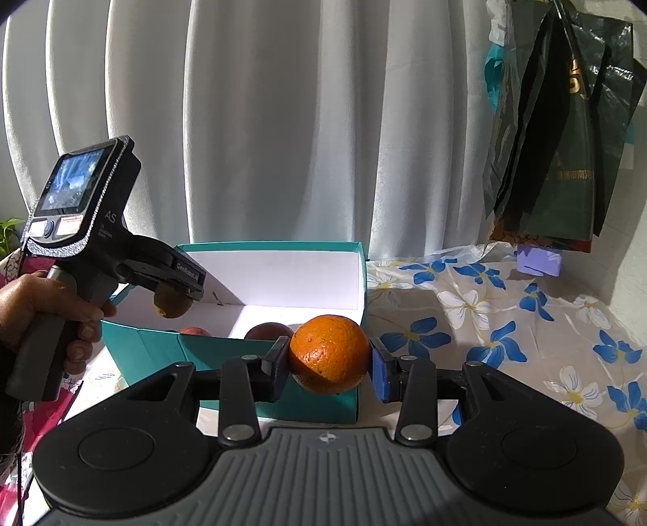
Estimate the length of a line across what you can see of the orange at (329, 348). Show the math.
True span ~ 3.4 cm
Edge pixels: (329, 314), (329, 394)
Span in pixels = 394 - 314 = 80 px
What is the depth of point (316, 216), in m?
0.554
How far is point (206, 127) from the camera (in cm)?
42.1
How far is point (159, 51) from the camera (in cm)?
34.7
